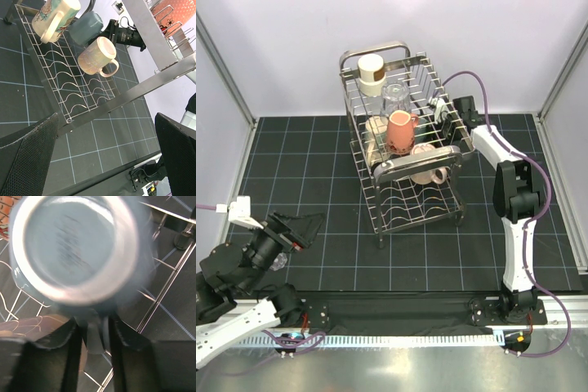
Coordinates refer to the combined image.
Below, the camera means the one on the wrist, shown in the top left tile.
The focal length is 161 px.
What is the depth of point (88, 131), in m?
0.539
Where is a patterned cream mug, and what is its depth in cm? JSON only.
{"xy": [54, 18], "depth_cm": 43.1}
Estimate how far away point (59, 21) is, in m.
0.437
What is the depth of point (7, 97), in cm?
39.8
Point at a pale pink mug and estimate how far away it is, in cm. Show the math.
Pixel: (97, 55)
Edges: (87, 74), (114, 46)
Size in the image = √((114 - 87)² + (74 - 46)²) = 39 px
Physical size ≈ 13.5 cm
Depth = focal length · physical size / size in the image = 161 · 13.5 / 39 = 55.7 cm
